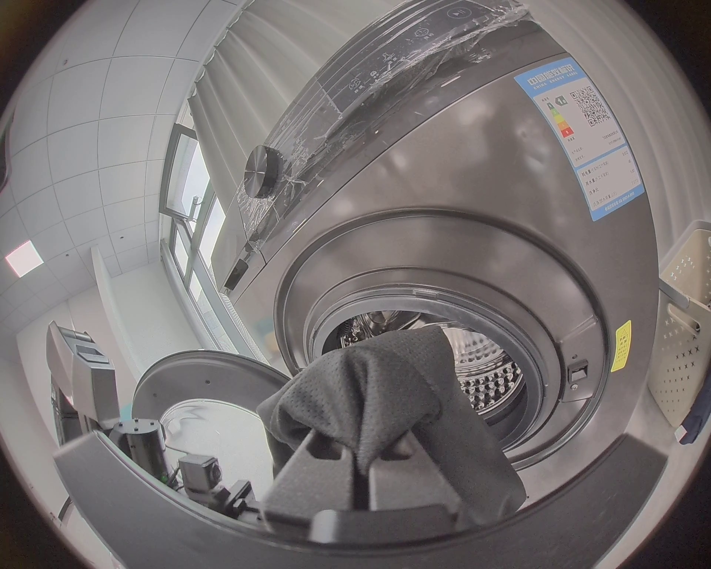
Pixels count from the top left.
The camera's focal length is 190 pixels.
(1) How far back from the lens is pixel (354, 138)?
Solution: 13.3cm.
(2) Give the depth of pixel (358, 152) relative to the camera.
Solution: Somewhere near 13.7cm.
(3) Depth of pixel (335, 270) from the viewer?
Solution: I'd say 21.0cm.
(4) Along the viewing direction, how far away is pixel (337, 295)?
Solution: The camera is 22.2cm from pixel (337, 295).
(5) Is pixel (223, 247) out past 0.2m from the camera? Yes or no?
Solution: yes
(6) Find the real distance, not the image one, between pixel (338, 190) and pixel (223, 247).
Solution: It comes to 26.8cm.
